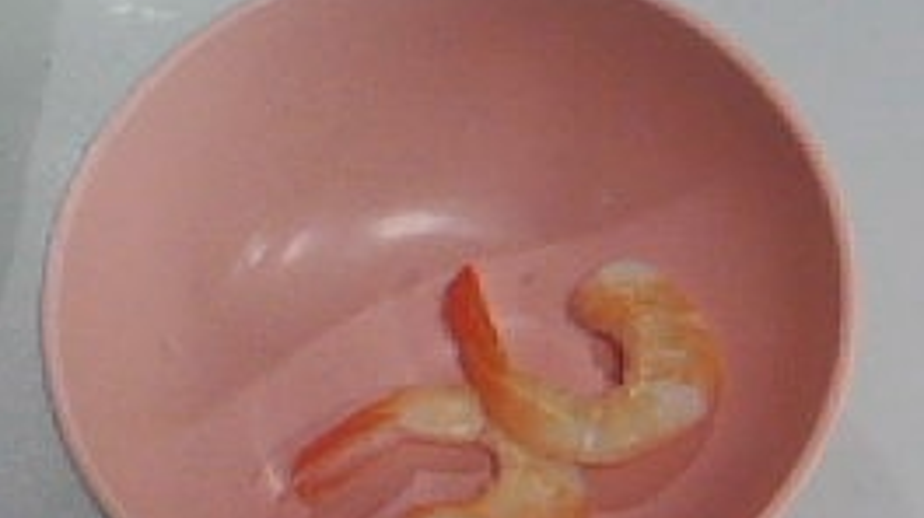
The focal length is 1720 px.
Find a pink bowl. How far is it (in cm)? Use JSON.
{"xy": [400, 117], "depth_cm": 33.0}
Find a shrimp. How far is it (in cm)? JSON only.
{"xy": [635, 306], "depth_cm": 32.6}
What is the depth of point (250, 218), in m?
0.324
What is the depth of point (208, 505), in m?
0.305
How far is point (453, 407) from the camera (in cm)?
32.5
